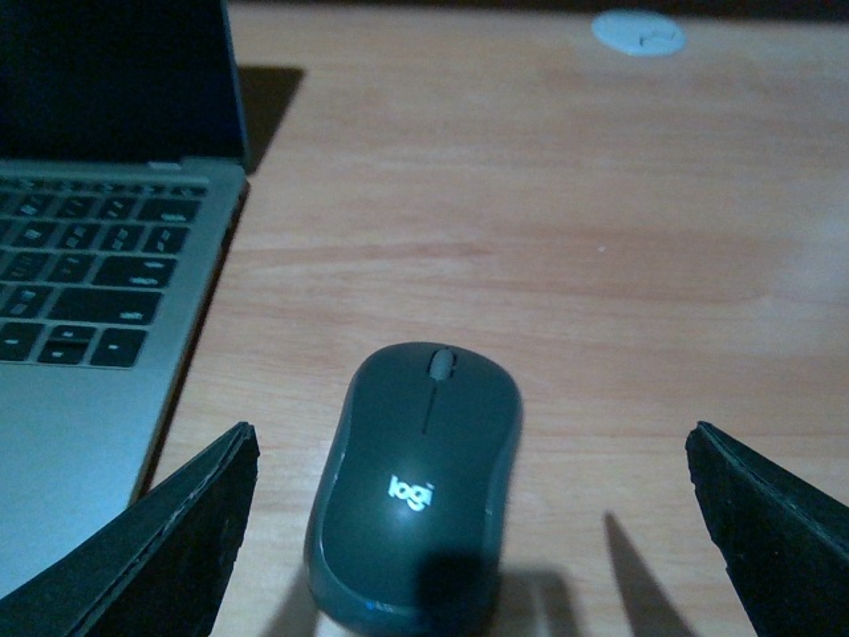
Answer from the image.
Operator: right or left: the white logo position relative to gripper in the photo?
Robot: left
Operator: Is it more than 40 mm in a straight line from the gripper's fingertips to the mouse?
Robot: yes
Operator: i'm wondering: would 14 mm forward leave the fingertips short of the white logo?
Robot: yes
